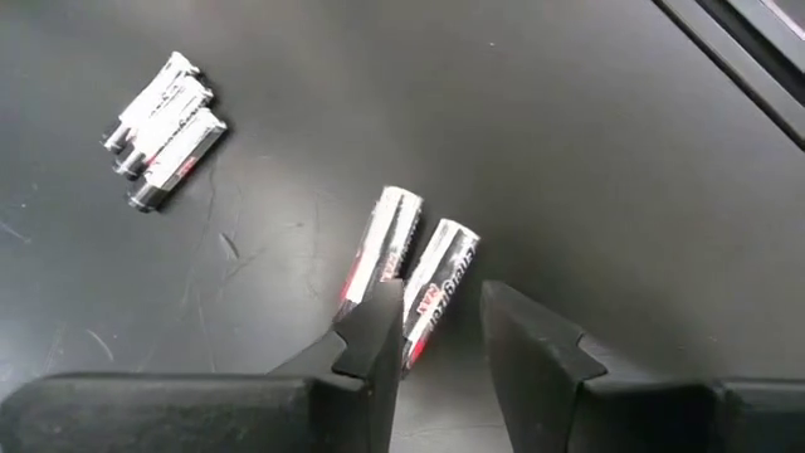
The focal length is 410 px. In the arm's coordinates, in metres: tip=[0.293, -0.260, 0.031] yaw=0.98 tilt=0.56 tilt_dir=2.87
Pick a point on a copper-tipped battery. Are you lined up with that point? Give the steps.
Copper-tipped battery: pixel (390, 230)
Spot straight below the gripper: (450, 302)
Offset right in the image ~ -0.019 m
Offset up in the image ~ 0.022 m
Image right, in the arm's axes = (cos(yaw), sin(yaw)) = (cos(0.98), sin(0.98)) = (0.557, 0.830)
Image up, in the arm's axes = (-sin(yaw), cos(yaw)) = (-0.830, 0.557)
Move = offset right * image right + offset up * image up = -0.019 * (0.557, 0.830) + 0.022 * (-0.830, 0.557) = (-0.029, -0.004) m
New position = tip + move = (0.293, -0.260) + (-0.029, -0.004) = (0.264, -0.264) m
Length of the move = sqrt((-0.029)**2 + (-0.004)**2) = 0.029 m
Lined up (within 0.02 m)? 0.029 >= 0.02, so no
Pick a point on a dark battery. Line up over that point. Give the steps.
Dark battery: pixel (191, 96)
Spot straight below the gripper: (450, 302)
Offset right in the image ~ -0.093 m
Offset up in the image ~ 0.075 m
Image right, in the arm's axes = (cos(yaw), sin(yaw)) = (cos(0.98), sin(0.98)) = (0.557, 0.830)
Image up, in the arm's axes = (-sin(yaw), cos(yaw)) = (-0.830, 0.557)
Move = offset right * image right + offset up * image up = -0.093 * (0.557, 0.830) + 0.075 * (-0.830, 0.557) = (-0.114, -0.035) m
New position = tip + move = (0.293, -0.260) + (-0.114, -0.035) = (0.179, -0.295) m
Length of the move = sqrt((-0.114)**2 + (-0.035)**2) = 0.119 m
Lined up already (within 0.02 m)? 0.119 >= 0.02, so no
